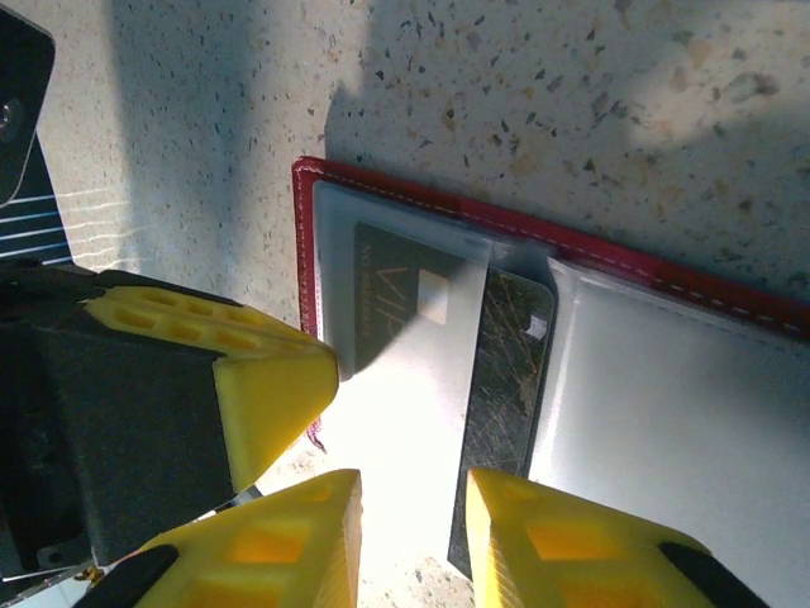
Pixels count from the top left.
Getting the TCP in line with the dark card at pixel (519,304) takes 2.0cm to the right and 3.2cm up.
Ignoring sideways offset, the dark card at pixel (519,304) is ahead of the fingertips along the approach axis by 1.5cm.
